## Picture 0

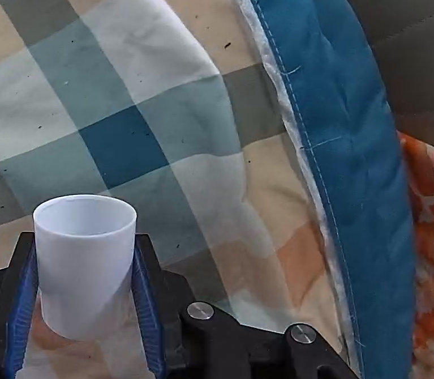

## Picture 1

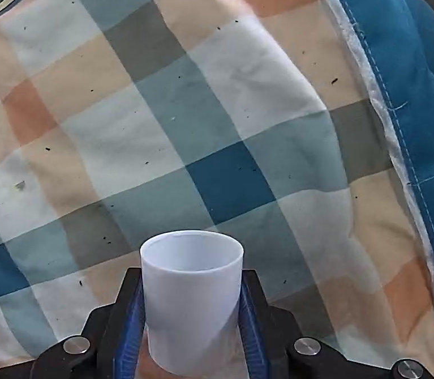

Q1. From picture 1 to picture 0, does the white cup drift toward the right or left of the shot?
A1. Left.

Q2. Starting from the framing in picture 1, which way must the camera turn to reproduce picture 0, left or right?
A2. Right.

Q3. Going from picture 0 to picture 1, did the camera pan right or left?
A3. Left.

